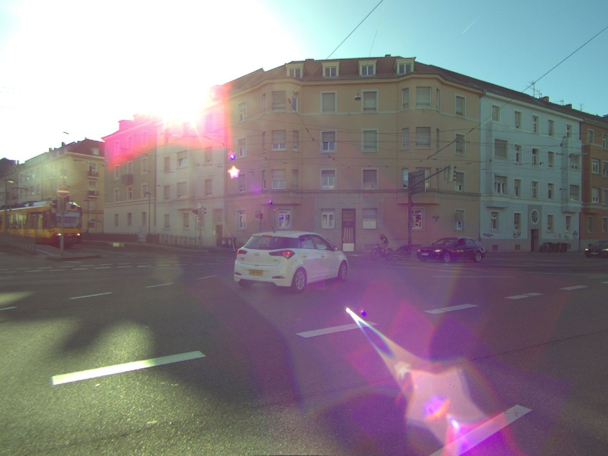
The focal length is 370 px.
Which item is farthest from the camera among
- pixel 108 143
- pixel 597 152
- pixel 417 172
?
pixel 108 143

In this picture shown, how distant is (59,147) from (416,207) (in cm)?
6799

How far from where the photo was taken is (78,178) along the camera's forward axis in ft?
219

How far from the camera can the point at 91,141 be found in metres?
72.2

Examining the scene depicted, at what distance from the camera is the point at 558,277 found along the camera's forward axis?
1172 centimetres

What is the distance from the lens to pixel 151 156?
154 feet

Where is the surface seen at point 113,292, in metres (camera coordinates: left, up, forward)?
(4.05, -1.31, 7.82)

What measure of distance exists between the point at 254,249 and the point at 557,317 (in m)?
6.07

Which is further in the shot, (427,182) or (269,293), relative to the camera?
(427,182)

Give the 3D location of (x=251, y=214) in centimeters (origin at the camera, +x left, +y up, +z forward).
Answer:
(500, 122, 3530)

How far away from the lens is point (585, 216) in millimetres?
46780

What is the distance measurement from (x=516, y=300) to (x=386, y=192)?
85.1ft

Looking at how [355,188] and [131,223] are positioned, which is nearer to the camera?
[355,188]

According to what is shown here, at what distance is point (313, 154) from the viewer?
3399cm

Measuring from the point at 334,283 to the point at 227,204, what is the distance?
29.1m

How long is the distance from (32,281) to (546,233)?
47.1m

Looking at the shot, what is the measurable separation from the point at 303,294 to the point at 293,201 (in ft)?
86.3

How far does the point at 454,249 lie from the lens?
67.7 ft

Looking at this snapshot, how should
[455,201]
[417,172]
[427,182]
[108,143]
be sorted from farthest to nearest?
[108,143]
[455,201]
[427,182]
[417,172]

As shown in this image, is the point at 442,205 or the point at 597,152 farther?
the point at 597,152

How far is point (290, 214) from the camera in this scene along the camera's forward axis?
3413 cm

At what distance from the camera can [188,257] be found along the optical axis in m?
17.2

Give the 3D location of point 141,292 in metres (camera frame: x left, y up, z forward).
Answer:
(3.43, -1.31, 7.80)
